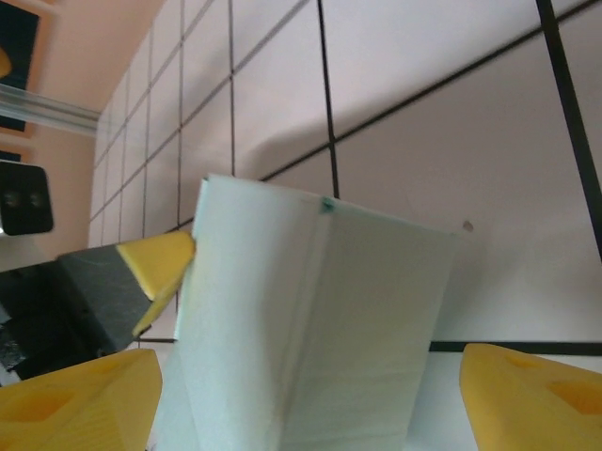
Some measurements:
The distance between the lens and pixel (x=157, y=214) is 15 inches.
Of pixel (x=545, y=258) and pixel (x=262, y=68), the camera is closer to pixel (x=545, y=258).
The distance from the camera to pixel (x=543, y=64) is 5 inches.
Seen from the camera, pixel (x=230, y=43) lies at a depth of 12 inches.
